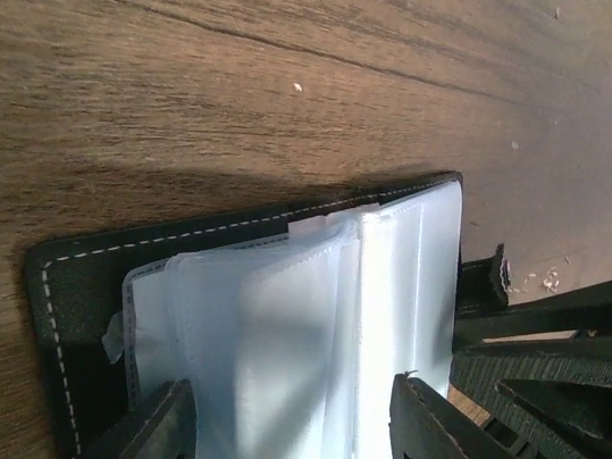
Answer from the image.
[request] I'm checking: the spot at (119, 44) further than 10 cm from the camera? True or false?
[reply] false
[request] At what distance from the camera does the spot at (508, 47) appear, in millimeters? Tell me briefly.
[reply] From the lens, the spot at (508, 47) is about 201 mm away.
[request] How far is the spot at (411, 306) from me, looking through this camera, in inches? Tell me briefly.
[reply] In this image, the depth of the spot at (411, 306) is roughly 5.6 in.
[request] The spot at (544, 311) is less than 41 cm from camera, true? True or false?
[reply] true
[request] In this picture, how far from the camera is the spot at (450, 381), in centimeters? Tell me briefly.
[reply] The distance from the camera to the spot at (450, 381) is 16.3 cm.
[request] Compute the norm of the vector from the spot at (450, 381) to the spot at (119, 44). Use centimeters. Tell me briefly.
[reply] The 3D distance between the spot at (450, 381) and the spot at (119, 44) comes to 14.9 cm.
